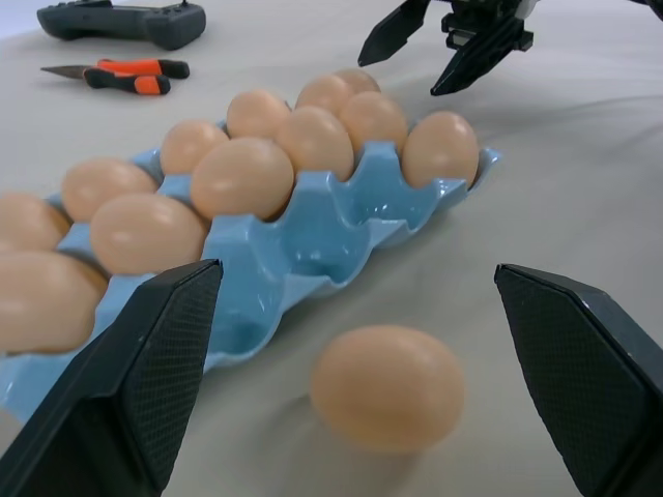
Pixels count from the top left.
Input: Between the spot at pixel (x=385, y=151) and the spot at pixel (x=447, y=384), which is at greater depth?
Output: the spot at pixel (x=385, y=151)
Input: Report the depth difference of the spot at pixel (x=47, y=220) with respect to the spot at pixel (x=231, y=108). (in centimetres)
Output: approx. -4.6 cm
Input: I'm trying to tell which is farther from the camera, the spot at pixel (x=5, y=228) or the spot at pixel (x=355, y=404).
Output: the spot at pixel (x=5, y=228)
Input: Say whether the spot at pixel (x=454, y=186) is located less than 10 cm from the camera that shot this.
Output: no
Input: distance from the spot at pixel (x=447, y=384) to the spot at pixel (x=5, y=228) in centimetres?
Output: approx. 18.1 cm
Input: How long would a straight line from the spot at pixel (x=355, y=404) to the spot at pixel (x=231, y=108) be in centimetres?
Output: approx. 17.4 cm
